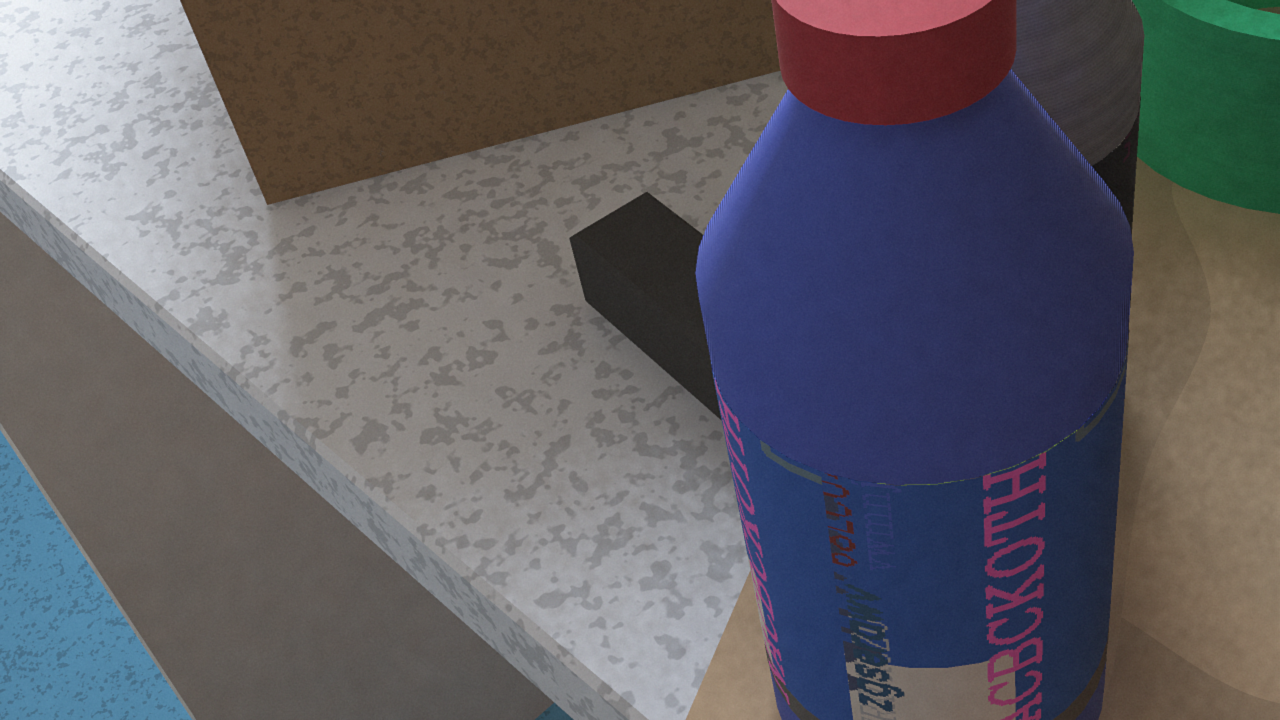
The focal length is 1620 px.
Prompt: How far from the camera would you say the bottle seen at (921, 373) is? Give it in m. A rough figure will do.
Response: ~0.21 m

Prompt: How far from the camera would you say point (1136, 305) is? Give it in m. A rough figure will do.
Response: ~0.36 m

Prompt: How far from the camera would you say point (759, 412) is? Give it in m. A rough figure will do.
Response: ~0.23 m

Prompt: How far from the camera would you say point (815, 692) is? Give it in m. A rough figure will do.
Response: ~0.27 m

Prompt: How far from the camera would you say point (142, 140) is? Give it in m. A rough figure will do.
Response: ~0.48 m

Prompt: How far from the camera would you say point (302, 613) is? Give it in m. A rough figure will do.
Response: ~1.06 m

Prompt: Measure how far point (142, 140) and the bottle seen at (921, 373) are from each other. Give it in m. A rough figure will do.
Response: ~0.33 m

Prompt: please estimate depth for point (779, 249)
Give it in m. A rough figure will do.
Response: ~0.21 m

